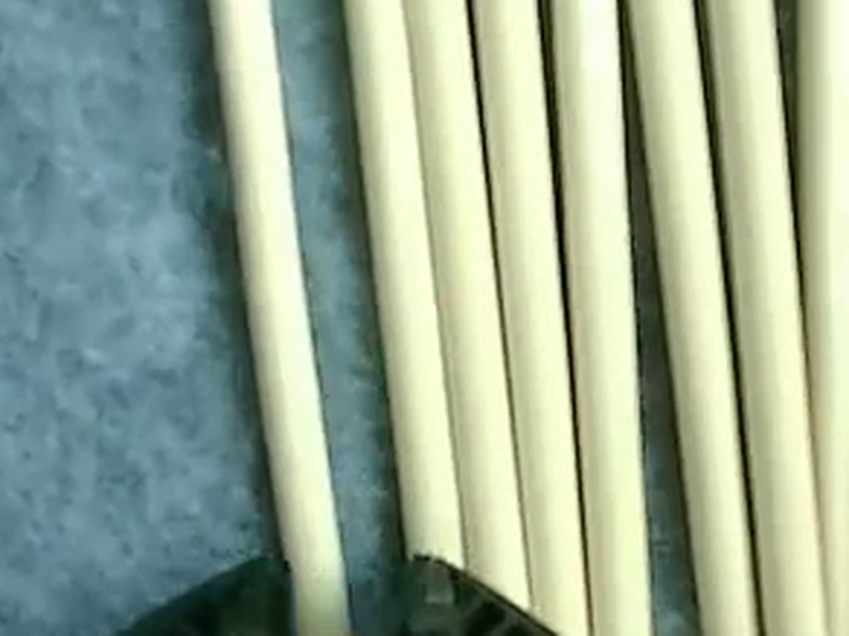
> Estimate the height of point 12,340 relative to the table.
Its height is 0.0 cm.
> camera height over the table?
It's 12.7 cm up.
